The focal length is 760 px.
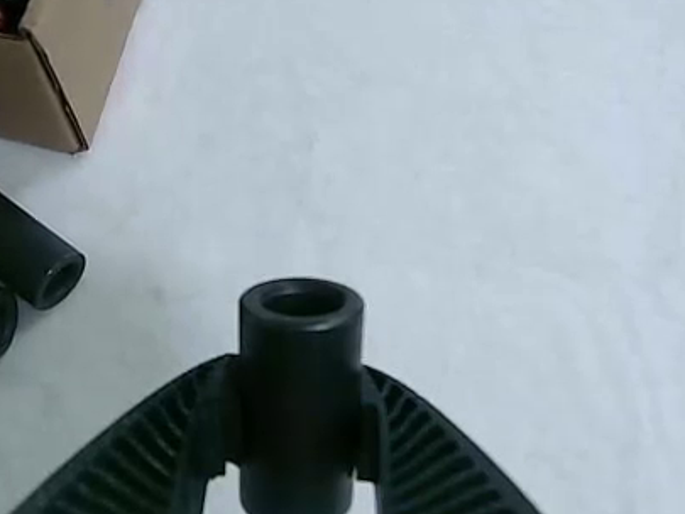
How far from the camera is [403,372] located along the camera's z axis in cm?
19.9

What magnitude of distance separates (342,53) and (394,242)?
64 millimetres

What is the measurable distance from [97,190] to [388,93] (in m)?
0.090

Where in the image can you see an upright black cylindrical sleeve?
(301, 315)

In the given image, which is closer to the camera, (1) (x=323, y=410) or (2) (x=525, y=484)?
(1) (x=323, y=410)

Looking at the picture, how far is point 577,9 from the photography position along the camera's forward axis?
246mm

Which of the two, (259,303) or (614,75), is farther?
(614,75)

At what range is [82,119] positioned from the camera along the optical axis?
207mm

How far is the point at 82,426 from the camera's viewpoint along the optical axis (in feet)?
0.621

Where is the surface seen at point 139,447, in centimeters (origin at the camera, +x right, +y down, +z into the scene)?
(-2.8, 2.6, 10.2)

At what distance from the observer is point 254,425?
12.3cm

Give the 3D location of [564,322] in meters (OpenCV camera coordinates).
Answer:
(0.060, 0.018, 0.208)

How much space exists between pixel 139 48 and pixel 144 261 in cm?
6.9

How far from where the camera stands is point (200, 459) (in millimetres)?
108

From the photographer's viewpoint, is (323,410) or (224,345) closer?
(323,410)

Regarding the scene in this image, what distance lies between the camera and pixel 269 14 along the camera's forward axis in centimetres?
23.9

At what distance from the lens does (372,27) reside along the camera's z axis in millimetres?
239

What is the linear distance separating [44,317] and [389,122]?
0.111m
